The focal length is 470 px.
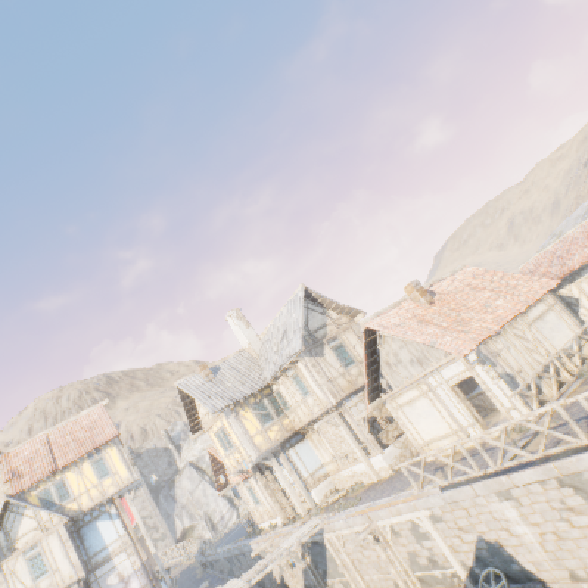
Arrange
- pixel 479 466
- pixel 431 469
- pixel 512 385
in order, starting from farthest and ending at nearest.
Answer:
pixel 431 469 > pixel 512 385 > pixel 479 466

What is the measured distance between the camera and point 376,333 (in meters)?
20.2

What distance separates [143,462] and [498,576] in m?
59.6

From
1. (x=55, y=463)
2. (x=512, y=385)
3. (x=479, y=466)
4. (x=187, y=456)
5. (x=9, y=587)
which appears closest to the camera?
(x=479, y=466)

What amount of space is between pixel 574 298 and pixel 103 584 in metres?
29.5

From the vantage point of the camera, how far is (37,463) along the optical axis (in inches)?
1131

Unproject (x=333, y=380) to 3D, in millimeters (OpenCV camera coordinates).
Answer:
(1856, 4374, 24092)

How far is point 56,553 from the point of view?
2614 cm

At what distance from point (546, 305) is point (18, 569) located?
2994 cm

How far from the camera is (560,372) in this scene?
18.2 metres

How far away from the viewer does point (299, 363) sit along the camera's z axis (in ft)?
80.2

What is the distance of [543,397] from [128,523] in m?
24.4

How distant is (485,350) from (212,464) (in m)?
21.7

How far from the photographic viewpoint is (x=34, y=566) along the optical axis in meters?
25.7

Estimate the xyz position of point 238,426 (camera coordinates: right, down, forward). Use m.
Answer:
(-3.16, 7.19, 25.57)

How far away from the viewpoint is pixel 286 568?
84.9 ft

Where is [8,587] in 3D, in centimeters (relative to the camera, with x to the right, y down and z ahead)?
(-1572, 1606, 2502)

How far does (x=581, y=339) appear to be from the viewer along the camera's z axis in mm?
19733

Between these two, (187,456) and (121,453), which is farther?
(187,456)

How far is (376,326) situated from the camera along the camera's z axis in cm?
1893

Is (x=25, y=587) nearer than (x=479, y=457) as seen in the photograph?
No

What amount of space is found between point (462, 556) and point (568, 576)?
11.0ft

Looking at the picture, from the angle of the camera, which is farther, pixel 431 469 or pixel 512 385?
pixel 431 469
